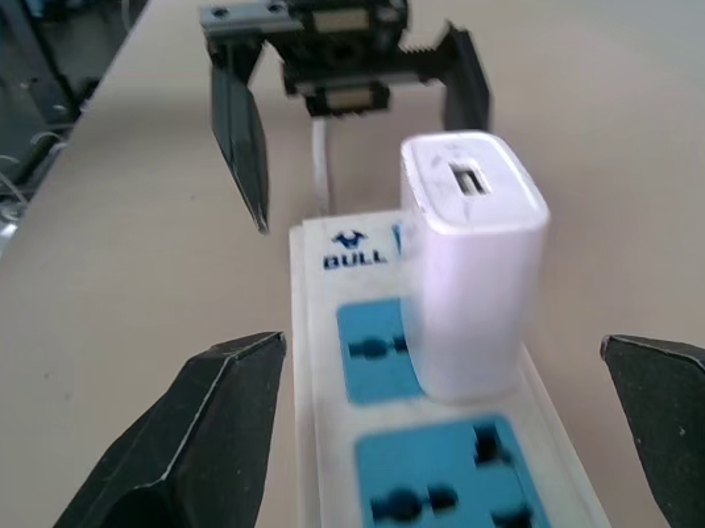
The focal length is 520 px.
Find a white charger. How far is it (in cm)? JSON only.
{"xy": [473, 208], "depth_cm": 10.3}
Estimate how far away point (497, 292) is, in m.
0.102
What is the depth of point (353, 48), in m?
0.213
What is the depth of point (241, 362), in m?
0.079
